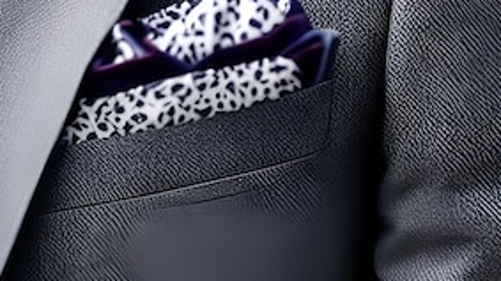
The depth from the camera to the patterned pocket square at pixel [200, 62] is 91.1 cm.
